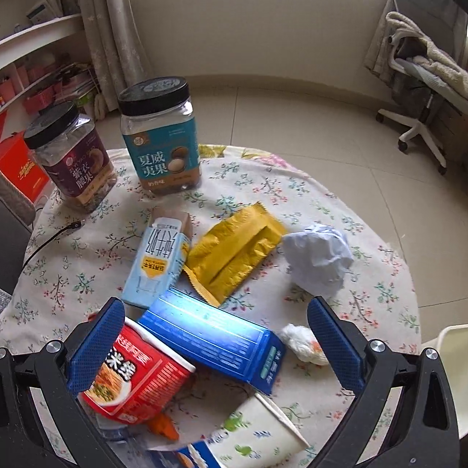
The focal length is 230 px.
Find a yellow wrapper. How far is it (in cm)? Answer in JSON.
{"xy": [236, 251], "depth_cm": 25.0}
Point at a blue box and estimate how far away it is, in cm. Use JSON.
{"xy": [214, 338], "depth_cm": 17.5}
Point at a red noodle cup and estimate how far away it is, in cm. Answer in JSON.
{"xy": [134, 378], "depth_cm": 14.2}
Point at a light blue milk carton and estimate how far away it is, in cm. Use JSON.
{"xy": [160, 262], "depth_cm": 23.3}
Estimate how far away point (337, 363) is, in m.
0.071
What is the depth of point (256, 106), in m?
1.026
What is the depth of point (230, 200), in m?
0.307
